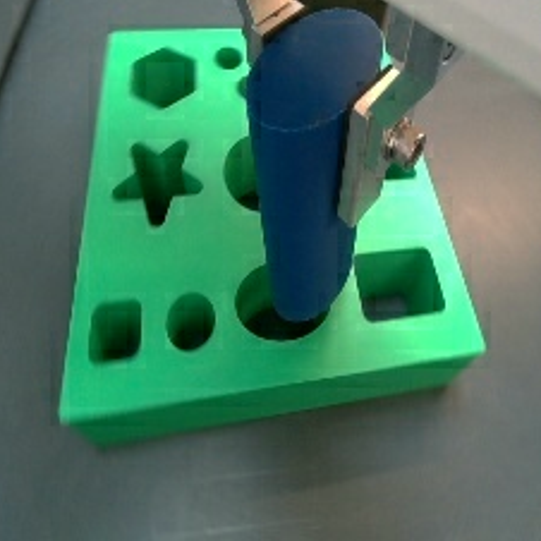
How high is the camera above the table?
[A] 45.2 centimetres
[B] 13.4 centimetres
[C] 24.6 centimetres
[C] 24.6 centimetres
